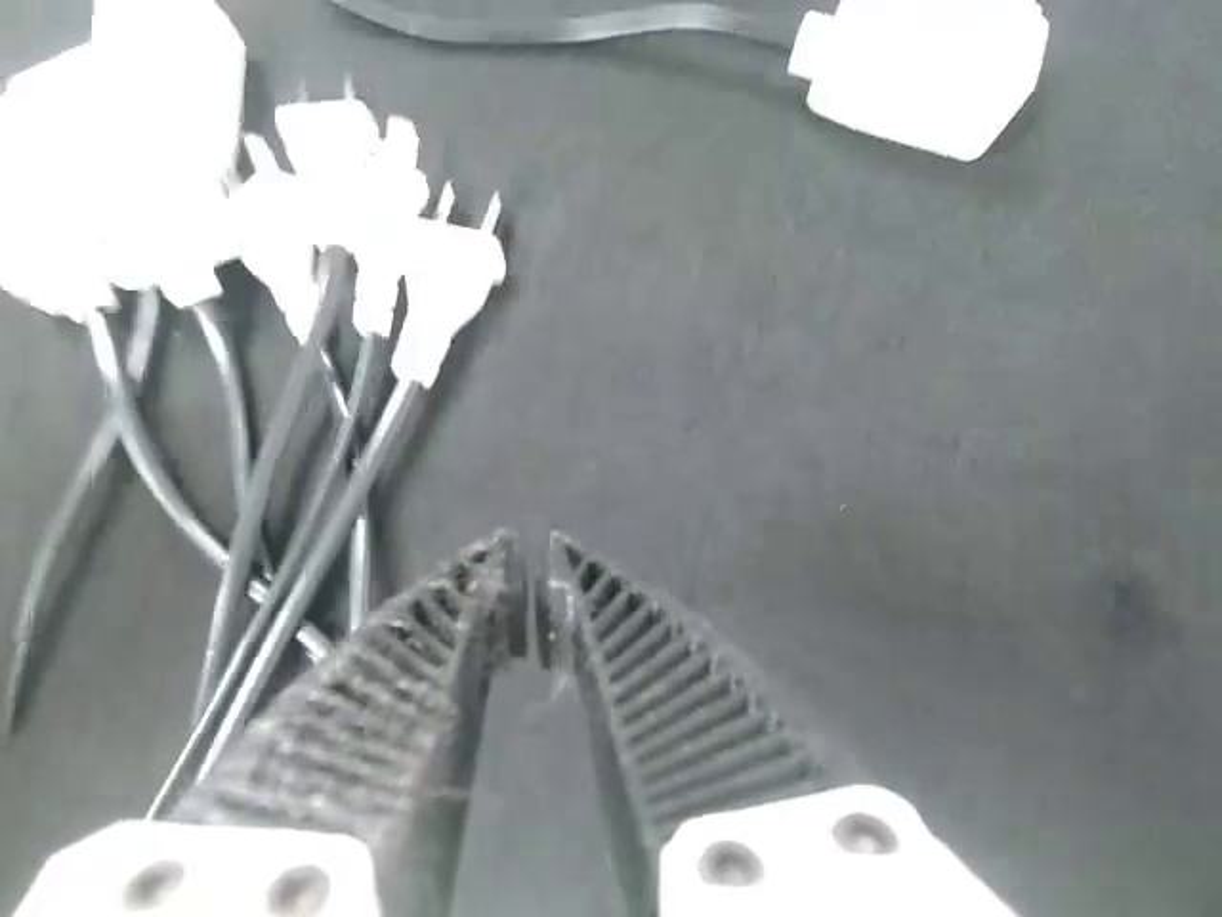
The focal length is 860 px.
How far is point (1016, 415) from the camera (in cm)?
20.7
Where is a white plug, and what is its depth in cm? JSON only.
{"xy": [927, 75], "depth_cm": 20.9}
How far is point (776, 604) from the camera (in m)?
0.20
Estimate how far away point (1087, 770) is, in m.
0.19
